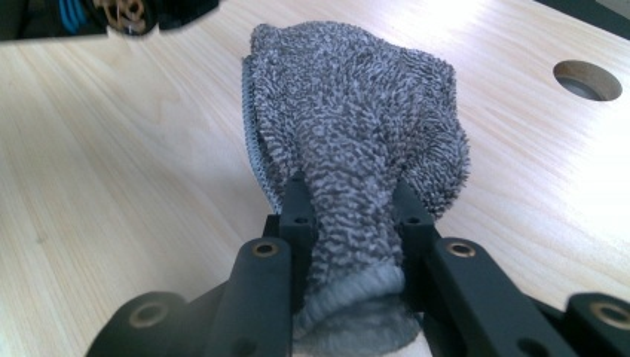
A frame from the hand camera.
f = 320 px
Question: What's the 3D distance the cloth located at (349, 149) to pixel (244, 268)?
Answer: 4.3 centimeters.

Question: Less than 4 centimeters from the camera: is that where the cloth located at (349, 149) is? Yes or no?
Answer: No.

Question: the depth at pixel (495, 118)?
Answer: 23.1 centimeters.

Question: What's farther from the viewpoint: pixel (244, 268) or pixel (522, 165)?
Answer: Pixel (522, 165).

Question: What's the depth of pixel (113, 192) in this frame?
Answer: 19.0 centimeters.

Question: From the camera's point of view, which is nearer: pixel (296, 174) or pixel (442, 319)?
Answer: Pixel (442, 319).

Question: distance camera pixel (382, 307)
Answer: 7.2 centimeters.

